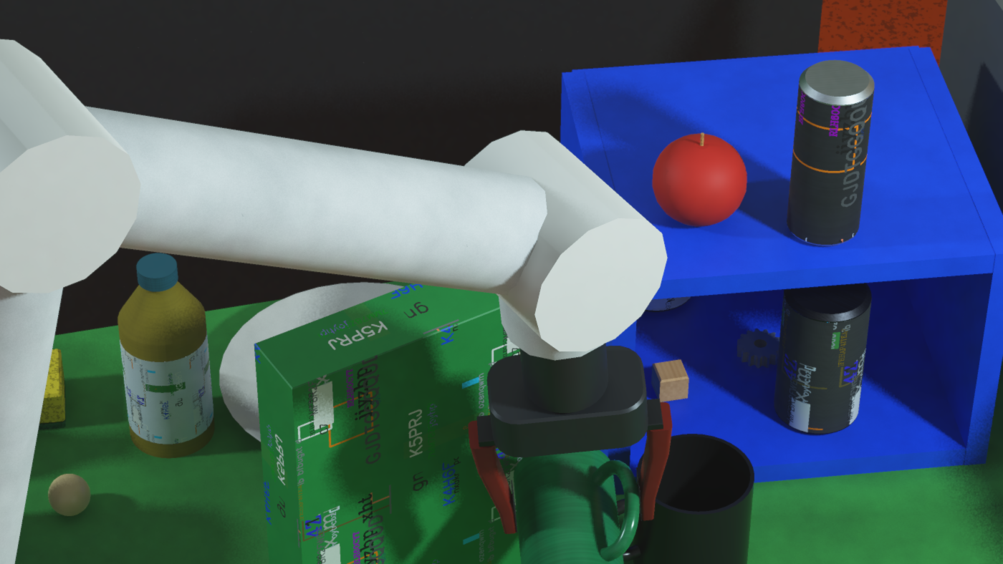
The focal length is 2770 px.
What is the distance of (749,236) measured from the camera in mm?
2022

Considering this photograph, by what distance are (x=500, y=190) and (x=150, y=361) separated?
1.768 feet

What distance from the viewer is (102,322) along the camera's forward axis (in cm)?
268.1

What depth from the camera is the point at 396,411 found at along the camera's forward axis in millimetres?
1874

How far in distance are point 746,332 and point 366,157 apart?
712 mm

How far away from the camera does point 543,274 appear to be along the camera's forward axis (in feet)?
5.32

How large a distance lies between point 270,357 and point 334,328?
51mm

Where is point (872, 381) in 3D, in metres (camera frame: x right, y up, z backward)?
(0.294, -0.079, -2.188)

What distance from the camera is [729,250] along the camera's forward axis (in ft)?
6.59

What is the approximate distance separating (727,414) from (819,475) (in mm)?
88

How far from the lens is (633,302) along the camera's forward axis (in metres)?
1.68

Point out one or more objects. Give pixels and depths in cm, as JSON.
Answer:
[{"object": "ball", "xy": [69, 494], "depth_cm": 207.1}, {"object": "bottle", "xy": [165, 363], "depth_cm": 208.0}]

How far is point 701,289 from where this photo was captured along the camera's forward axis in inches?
78.44

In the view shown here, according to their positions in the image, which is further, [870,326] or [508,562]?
[870,326]

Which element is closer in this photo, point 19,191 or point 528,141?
point 19,191

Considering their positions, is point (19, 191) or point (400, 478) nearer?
point (19, 191)

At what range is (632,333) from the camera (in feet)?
6.59

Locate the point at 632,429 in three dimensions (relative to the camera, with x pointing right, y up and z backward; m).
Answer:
(0.084, -0.096, -1.787)
